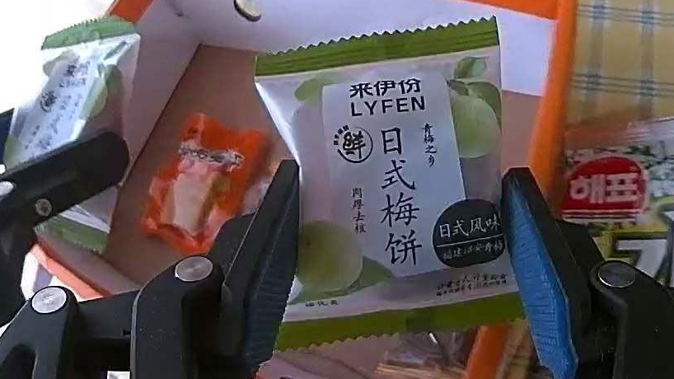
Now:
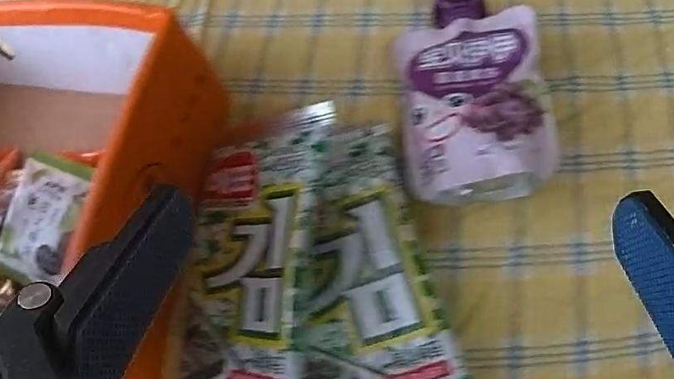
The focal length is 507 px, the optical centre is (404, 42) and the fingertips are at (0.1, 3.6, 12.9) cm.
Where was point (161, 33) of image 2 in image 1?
[564, 13]
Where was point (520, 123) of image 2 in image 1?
out of view
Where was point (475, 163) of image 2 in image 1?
out of view
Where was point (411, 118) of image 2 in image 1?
out of view
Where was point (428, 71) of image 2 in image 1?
out of view
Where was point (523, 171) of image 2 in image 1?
out of view
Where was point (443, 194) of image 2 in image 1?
out of view
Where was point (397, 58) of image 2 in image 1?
out of view
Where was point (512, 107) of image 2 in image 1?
out of view
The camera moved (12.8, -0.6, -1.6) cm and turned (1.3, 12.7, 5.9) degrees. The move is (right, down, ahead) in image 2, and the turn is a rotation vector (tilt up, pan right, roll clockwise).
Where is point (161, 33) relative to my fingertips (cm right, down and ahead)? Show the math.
Match in image 1: (564, 13)
Lens distortion: too large to triangulate
Depth: about 20.9 cm
Right of the camera: about -10.9 cm
Down from the camera: about -0.4 cm
Offset = (right, down, depth) - fingertips = (-10.9, -0.4, 20.9) - (0.1, 3.6, 12.9) = (-11.0, -4.0, 8.0) cm
Between the fingers? no
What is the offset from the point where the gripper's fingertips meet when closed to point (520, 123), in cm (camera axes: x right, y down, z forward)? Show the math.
Match in image 1: out of view, so can't triangulate
Depth: about 22.2 cm
Right of the camera = (x - centre x) * depth / focal length = (520 - 404) * 22.2 / 507 = 5.1 cm
Down from the camera = (y - centre y) * depth / focal length = (123 - 42) * 22.2 / 507 = 3.5 cm
Offset = (right, down, depth) - fingertips = (5.1, 3.5, 22.2) - (0.1, 3.6, 12.9) = (5.0, -0.1, 9.3) cm
Between the fingers? no
